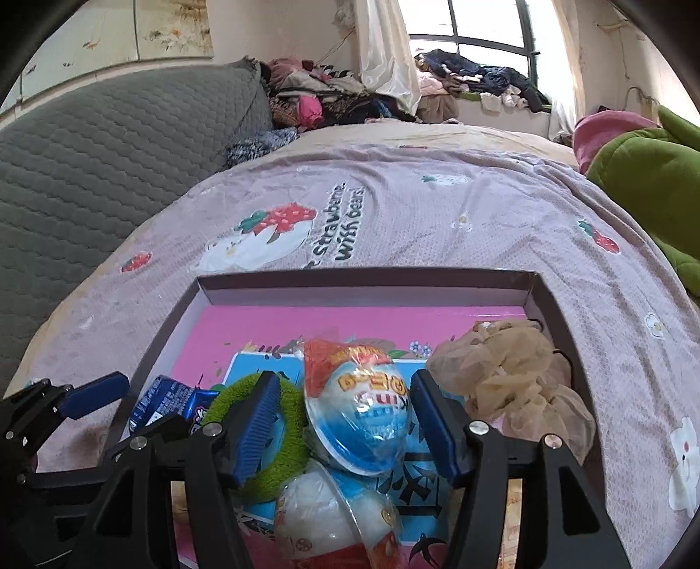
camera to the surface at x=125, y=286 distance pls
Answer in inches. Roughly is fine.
I'd estimate 12 in.

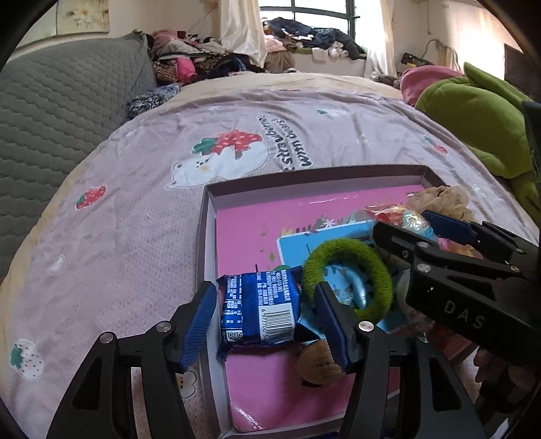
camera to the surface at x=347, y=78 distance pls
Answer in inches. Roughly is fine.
I'd estimate 37 in.

